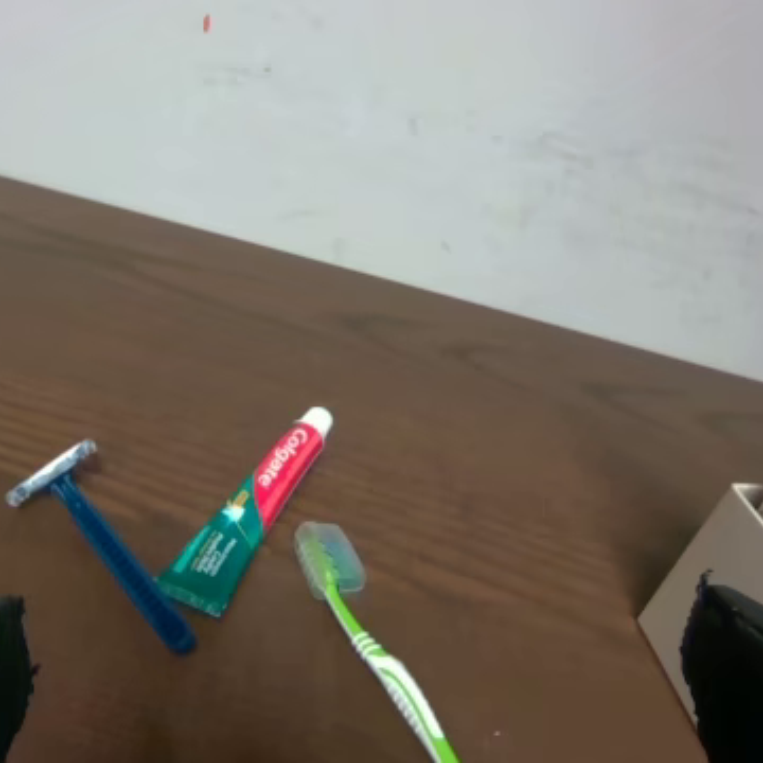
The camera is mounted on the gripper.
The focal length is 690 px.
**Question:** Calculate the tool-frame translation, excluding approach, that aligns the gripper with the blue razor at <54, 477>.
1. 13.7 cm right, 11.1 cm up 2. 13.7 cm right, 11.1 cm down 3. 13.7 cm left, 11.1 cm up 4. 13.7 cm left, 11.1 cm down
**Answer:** 4

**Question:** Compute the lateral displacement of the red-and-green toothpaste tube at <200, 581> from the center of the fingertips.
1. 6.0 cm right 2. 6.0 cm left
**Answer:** 2

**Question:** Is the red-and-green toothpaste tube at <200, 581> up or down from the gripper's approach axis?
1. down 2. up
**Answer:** 1

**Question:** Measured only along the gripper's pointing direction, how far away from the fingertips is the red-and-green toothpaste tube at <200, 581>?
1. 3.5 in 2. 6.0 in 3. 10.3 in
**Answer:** 2

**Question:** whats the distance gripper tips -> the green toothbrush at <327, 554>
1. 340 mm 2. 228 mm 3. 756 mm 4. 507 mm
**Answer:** 2

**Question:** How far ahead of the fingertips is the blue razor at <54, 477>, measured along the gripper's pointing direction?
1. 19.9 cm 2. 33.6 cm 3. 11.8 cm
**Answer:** 1

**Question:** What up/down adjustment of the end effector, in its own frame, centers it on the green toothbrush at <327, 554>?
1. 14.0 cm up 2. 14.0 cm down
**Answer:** 2

